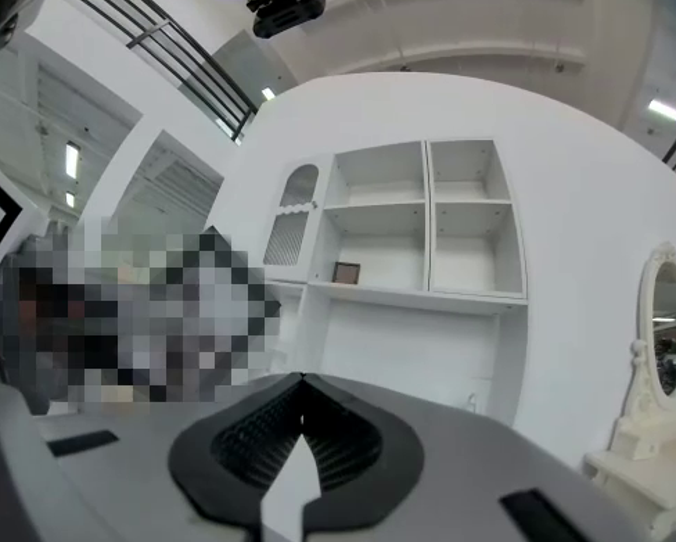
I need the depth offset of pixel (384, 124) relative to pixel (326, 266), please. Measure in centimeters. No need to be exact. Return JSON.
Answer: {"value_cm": 34}
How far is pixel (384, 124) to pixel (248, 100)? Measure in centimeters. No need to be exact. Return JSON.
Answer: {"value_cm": 212}
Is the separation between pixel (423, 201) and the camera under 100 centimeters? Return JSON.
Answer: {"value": true}
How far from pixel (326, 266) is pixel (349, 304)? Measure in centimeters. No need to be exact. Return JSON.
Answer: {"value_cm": 20}
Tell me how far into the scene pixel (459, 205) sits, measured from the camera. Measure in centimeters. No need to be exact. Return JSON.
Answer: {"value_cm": 65}
